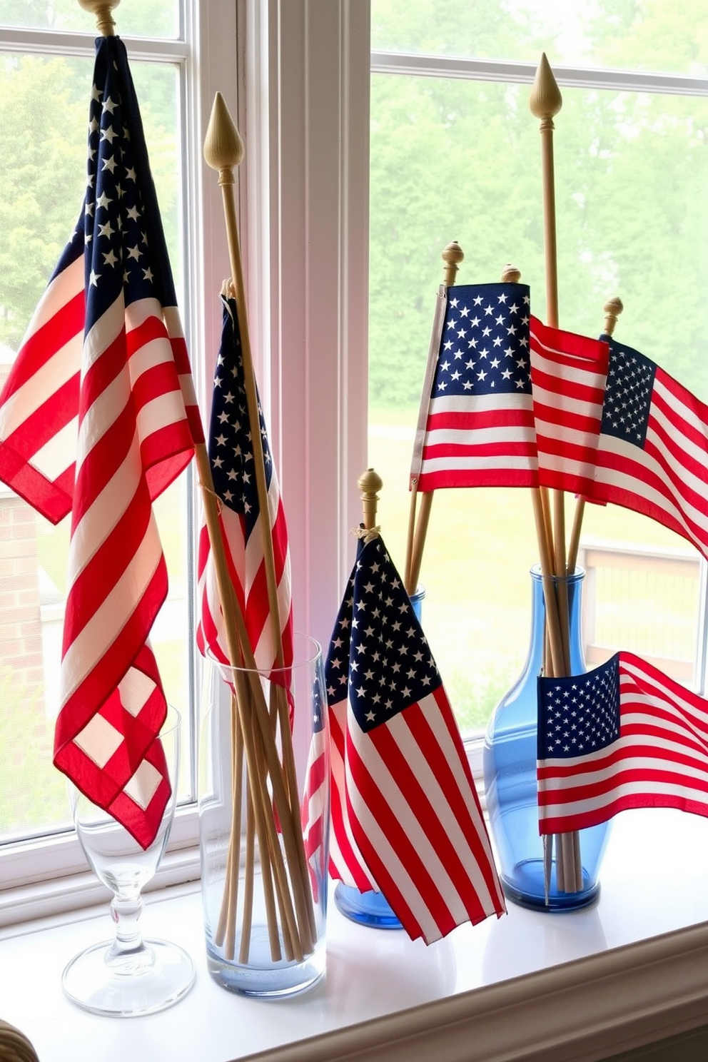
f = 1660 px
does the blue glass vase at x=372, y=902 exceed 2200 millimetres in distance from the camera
no
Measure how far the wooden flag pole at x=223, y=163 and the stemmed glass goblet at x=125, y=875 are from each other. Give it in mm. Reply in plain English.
Around 477 millimetres, point to point.
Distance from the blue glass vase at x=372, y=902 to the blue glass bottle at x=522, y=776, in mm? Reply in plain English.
Around 145 millimetres, point to point.
